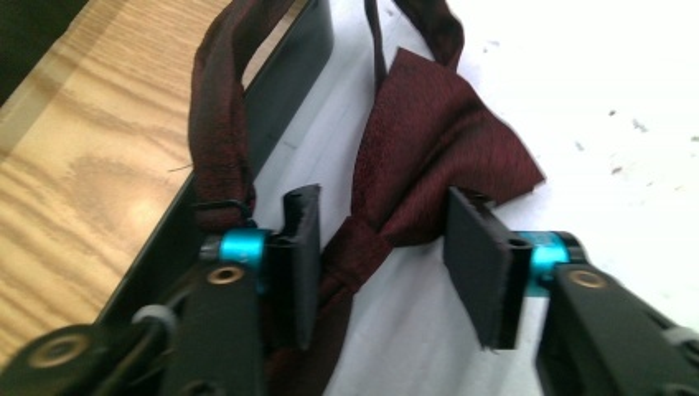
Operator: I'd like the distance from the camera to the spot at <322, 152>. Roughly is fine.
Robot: 12 cm
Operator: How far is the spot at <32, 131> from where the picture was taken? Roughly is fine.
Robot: 13 cm
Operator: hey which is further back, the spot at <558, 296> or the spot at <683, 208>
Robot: the spot at <683, 208>
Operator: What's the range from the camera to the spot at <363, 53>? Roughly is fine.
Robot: 13 cm
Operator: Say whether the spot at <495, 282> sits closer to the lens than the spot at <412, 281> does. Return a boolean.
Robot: true
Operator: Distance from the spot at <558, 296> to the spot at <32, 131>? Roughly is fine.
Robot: 17 cm
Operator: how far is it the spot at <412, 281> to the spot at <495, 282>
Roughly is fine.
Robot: 4 cm
